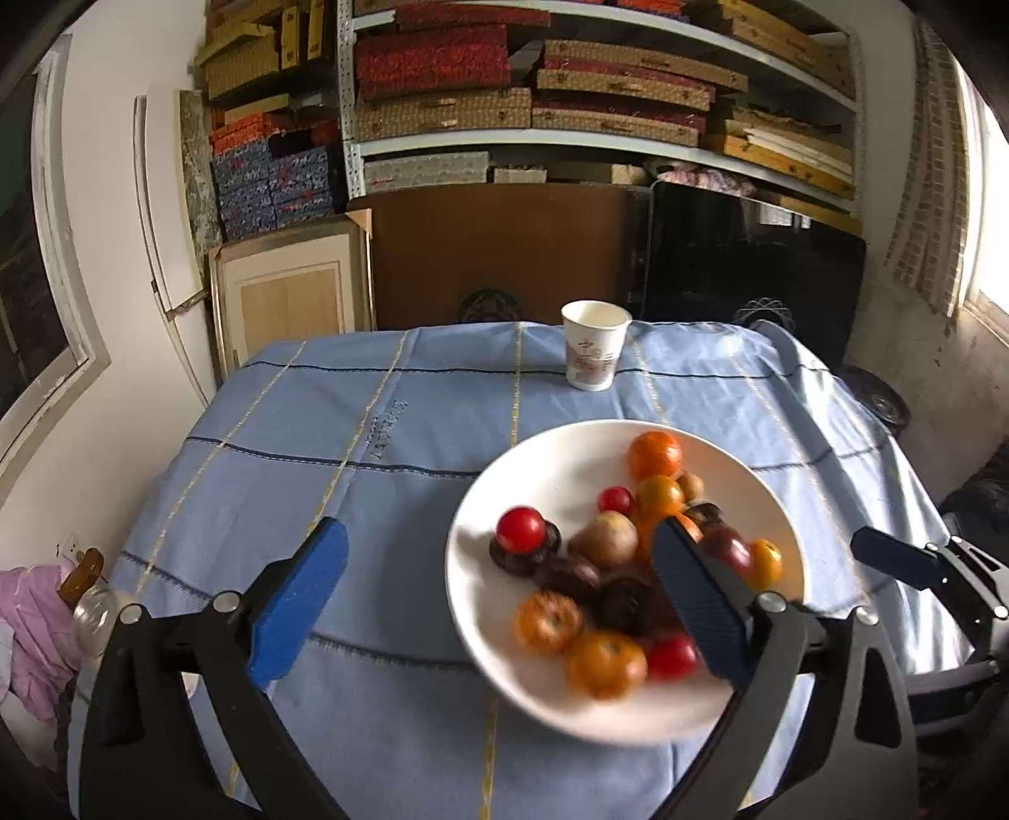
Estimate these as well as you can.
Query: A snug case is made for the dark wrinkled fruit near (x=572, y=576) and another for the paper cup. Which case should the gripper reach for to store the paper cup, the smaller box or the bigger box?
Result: the bigger box
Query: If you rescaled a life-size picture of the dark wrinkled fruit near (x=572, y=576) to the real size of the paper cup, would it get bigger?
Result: yes
